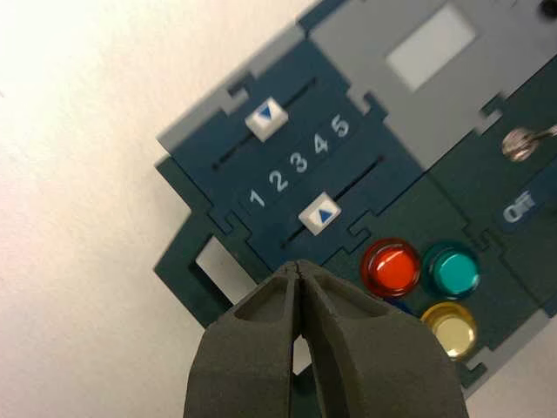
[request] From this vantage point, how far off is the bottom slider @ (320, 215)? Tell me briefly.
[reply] Maybe 0.191 meters.
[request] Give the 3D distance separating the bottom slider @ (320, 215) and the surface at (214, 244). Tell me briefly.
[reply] Looks like 0.115 meters.
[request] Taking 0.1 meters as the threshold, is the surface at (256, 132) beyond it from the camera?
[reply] Yes.
